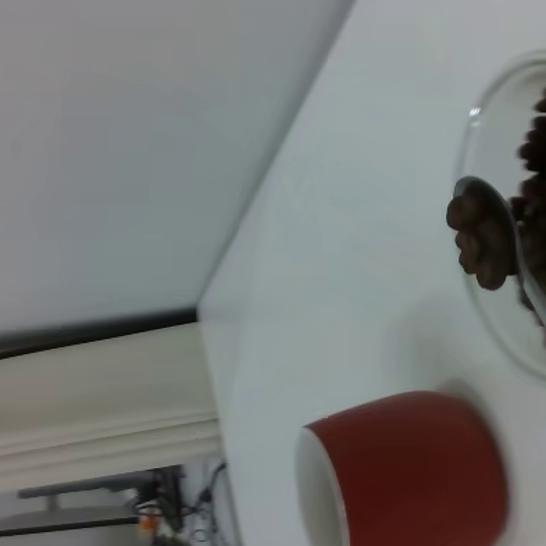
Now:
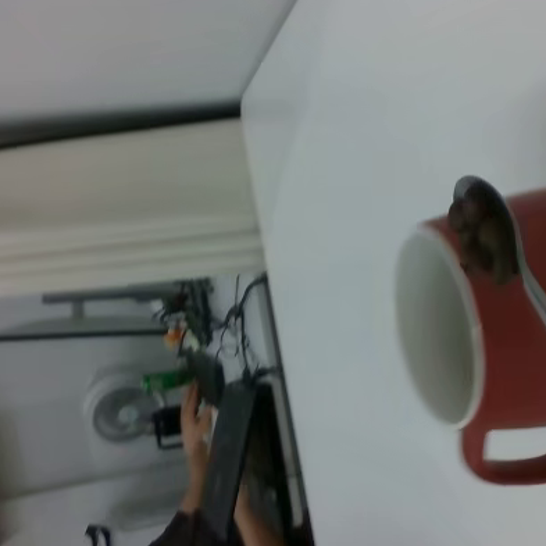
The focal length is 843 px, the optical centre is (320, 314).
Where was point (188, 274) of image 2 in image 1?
[156, 463]
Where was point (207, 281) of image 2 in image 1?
[178, 467]
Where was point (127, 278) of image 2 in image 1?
[97, 471]
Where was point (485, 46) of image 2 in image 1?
[365, 284]
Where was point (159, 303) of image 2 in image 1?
[132, 492]
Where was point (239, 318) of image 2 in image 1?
[208, 502]
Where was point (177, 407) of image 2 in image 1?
out of view
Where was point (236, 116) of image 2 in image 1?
[195, 320]
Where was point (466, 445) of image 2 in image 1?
out of view
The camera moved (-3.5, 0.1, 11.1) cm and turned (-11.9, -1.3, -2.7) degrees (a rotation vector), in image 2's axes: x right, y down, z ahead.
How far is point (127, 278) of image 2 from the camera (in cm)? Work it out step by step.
In image 1: (97, 471)
Lens distortion: small
Without the rotation = (97, 471) rotated by (11.9, 1.3, 2.7) degrees = (118, 284)
Shift in x = 118 - 127 = -9 px, too small to triangulate
Estimated depth ~ 91.2 cm
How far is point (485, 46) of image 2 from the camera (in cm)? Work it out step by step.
In image 1: (365, 284)
Lens distortion: small
Without the rotation = (365, 284) rotated by (11.9, 1.3, 2.7) degrees = (392, 107)
Shift in x = 392 - 485 = -93 px
Pixels from centre = 392 - 320 = 72 px
Depth = (focal length * move right - pixels from centre * move ahead) / shift = (843 * (-3.5) - 72 * 11.1) / (-93) = (-2950.5 - 799.2) / (-93) = -3749.7 / (-93) = 40.3 cm
